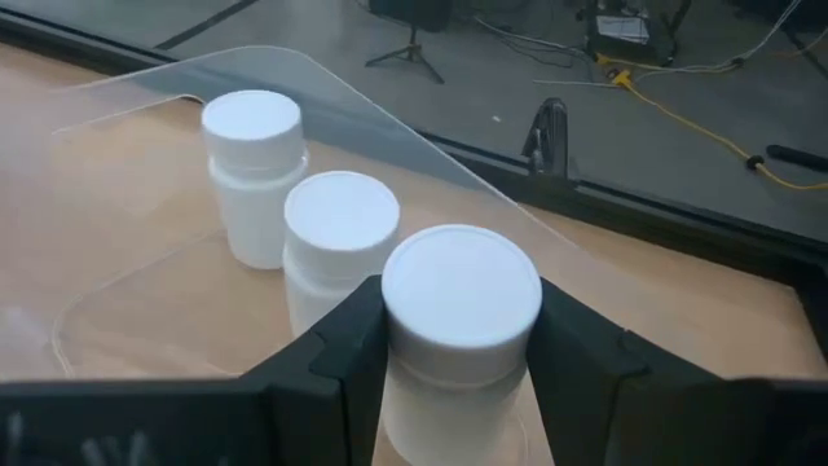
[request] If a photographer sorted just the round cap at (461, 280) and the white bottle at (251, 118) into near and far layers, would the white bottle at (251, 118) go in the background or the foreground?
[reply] the background
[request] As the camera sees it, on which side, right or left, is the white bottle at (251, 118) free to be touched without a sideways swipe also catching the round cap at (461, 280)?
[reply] left
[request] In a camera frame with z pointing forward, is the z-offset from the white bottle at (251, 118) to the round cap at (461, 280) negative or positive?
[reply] negative
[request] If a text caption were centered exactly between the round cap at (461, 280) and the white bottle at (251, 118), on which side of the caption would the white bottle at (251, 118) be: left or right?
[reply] left
